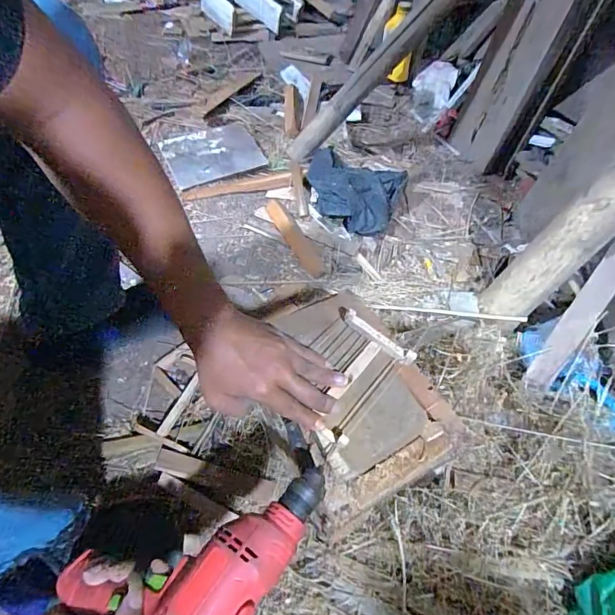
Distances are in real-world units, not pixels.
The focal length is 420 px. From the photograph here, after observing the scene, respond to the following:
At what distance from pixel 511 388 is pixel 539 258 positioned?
215mm

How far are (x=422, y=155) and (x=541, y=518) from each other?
93.1 cm

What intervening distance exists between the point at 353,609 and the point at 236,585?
0.249 meters

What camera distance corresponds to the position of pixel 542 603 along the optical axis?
1.643 ft

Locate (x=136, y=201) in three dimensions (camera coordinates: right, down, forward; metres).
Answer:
(-0.147, -0.092, 0.365)

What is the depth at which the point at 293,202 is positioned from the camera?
39.25 inches

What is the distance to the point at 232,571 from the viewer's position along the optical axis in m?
0.355

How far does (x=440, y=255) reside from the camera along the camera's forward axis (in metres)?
0.922

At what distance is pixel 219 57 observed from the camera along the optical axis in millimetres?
1458

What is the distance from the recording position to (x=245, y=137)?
3.766ft

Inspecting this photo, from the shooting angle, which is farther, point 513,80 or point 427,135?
point 427,135

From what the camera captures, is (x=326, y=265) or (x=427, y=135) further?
(x=427, y=135)

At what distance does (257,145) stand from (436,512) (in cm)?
96.0

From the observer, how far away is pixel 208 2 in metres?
1.516

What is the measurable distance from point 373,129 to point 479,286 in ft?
2.142

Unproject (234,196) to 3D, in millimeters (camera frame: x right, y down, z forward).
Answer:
(-175, -266, 1013)

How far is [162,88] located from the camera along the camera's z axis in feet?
4.434

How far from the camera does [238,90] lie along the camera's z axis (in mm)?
1302

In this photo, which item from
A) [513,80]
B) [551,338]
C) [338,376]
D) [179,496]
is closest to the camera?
[338,376]

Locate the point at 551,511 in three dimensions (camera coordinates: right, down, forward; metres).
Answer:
(0.314, 0.263, 0.545)

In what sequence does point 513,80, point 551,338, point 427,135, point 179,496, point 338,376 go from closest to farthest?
1. point 338,376
2. point 179,496
3. point 551,338
4. point 513,80
5. point 427,135

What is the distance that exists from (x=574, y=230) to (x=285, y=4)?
1.459 metres
